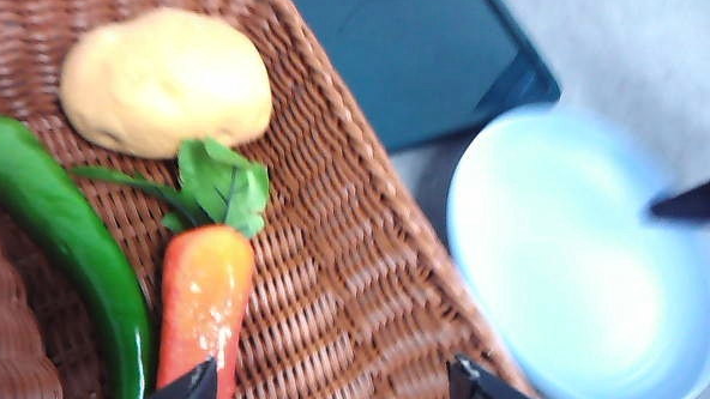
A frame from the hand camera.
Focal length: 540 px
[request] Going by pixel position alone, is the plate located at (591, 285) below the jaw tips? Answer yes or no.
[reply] No.
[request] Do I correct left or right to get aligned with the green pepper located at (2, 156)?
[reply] That's left.
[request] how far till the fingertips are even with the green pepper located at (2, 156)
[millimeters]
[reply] 104 millimeters along the approach axis.
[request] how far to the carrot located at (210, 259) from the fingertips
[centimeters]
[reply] 11 centimeters away.
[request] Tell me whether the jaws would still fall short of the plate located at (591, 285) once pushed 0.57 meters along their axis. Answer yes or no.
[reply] No.
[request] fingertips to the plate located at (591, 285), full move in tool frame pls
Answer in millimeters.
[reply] You'd move 176 millimeters right, 73 millimeters down and 232 millimeters forward.
